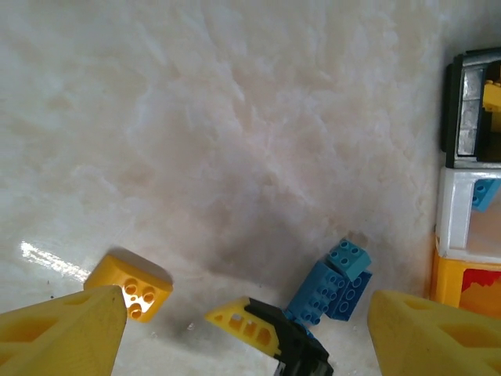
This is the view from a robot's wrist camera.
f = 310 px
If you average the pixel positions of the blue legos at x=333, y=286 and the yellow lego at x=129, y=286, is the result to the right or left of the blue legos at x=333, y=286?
Left

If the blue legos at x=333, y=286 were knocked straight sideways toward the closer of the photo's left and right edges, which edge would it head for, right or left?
Right

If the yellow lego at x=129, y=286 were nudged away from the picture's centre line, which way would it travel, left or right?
Left

